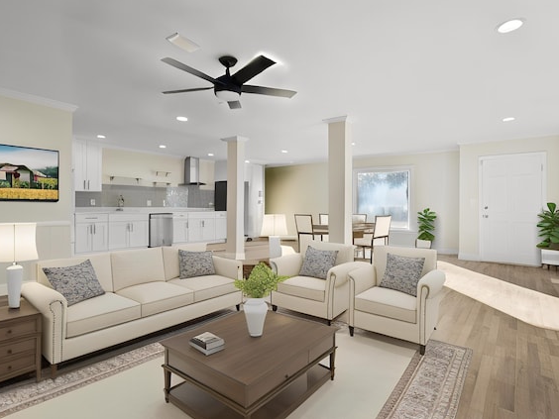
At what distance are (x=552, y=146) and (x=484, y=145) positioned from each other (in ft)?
3.76

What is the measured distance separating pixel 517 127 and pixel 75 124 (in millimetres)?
7990

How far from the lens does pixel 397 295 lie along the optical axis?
295cm

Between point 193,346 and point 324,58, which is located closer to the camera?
point 193,346

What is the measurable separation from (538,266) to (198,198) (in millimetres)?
8685

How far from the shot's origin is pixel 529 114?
4817mm

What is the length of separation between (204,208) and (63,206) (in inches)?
209

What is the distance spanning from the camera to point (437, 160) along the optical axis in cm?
788

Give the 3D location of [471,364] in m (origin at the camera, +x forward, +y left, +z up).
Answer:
(2.51, -1.55, -1.25)

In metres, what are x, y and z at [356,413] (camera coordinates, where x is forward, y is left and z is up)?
(1.94, -0.47, -1.26)

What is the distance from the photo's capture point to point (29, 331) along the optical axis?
230 cm

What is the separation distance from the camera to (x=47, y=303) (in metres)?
2.34

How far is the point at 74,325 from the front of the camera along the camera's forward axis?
2423mm

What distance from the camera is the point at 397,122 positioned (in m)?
5.33

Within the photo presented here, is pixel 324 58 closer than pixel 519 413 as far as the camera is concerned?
No

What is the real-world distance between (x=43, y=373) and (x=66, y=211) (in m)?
3.01

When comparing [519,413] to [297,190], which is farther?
[297,190]

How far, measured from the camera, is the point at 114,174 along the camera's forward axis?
319 inches

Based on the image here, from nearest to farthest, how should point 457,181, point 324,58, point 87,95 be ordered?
point 324,58 < point 87,95 < point 457,181

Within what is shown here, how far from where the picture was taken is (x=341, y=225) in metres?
4.80

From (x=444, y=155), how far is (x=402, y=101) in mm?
4269

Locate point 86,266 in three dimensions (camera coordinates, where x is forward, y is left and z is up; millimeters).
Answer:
(2968, 1761, -525)

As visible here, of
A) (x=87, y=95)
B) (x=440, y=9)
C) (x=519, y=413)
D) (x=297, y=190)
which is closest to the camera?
(x=519, y=413)
